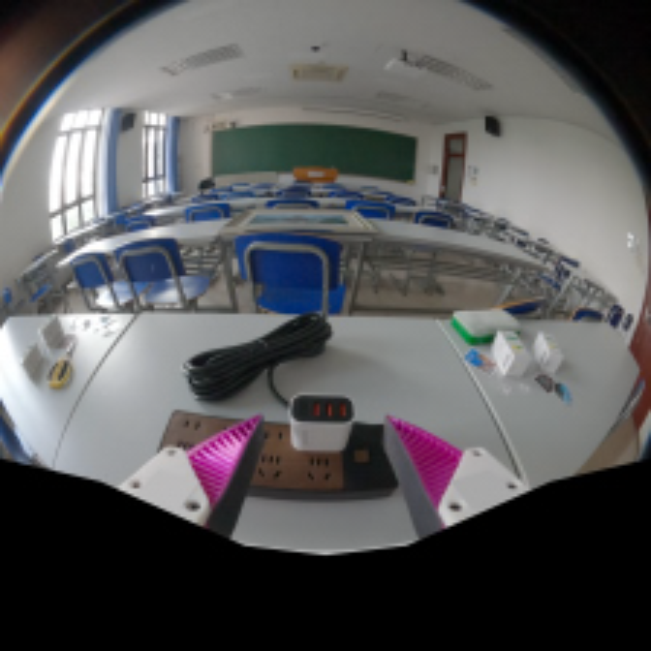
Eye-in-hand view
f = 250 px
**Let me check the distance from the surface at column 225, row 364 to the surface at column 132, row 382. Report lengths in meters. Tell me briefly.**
Around 0.166 m.

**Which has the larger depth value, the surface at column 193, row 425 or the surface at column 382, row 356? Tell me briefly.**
I think the surface at column 382, row 356.

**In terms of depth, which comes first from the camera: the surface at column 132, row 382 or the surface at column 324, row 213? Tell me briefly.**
Pretty sure it's the surface at column 132, row 382.

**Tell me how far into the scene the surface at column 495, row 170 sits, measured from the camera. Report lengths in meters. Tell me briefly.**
Close to 3.473 m.

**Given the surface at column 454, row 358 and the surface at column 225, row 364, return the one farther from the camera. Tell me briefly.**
I'd go with the surface at column 454, row 358.

